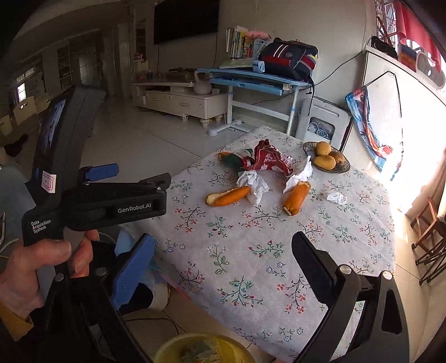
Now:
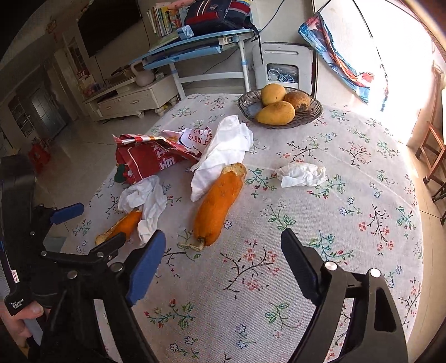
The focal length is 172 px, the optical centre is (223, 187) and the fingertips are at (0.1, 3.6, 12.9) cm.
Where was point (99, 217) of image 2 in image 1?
[202, 183]
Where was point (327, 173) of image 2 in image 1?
[347, 200]
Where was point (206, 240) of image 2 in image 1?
[291, 212]
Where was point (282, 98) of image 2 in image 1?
[329, 154]
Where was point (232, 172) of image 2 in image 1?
[305, 184]
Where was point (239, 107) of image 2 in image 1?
[303, 150]
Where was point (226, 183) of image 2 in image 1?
[302, 189]
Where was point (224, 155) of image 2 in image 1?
[301, 175]
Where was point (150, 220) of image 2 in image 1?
[257, 194]
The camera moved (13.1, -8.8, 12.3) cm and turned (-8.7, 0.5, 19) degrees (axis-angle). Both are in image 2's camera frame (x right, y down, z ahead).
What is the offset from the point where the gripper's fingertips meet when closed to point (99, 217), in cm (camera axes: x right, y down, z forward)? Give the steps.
In image 1: (202, 183)
Lens distortion: too large to triangulate
Depth by eye ≈ 20.3 cm
Right of the camera ≈ -18.4 cm
Down from the camera ≈ 4.5 cm
From the fingertips = (right, down, depth) - fingertips = (-18.4, 4.5, 20.3) - (0.1, 3.6, 12.9) = (-18.5, 0.9, 7.4) cm
Would closing now pinch that exact spot? no
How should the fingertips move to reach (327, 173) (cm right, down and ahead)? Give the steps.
In image 1: (347, 200)
Lens distortion: too large to triangulate
Depth by eye ≈ 17.9 cm
Right of the camera ≈ 12.7 cm
Down from the camera ≈ -1.7 cm
From the fingertips = (right, down, depth) - fingertips = (12.7, -1.7, 17.9) - (0.1, 3.6, 12.9) = (12.6, -5.3, 5.0) cm
Would closing now pinch that exact spot? no
